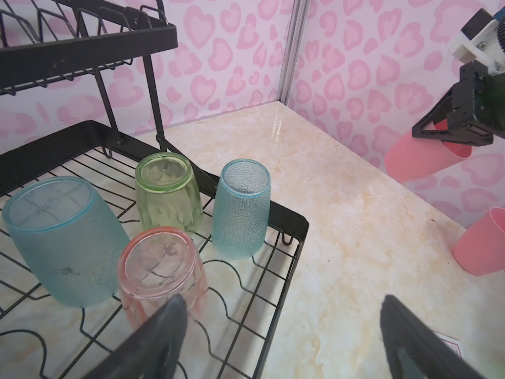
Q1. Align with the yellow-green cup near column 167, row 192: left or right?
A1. Left

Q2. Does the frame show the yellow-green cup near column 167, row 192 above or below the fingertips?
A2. Above

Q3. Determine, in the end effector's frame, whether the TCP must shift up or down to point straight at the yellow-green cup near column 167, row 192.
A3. Down

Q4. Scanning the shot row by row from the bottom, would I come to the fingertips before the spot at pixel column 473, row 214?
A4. Yes

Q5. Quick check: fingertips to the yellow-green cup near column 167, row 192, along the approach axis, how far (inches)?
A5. 6.2 inches

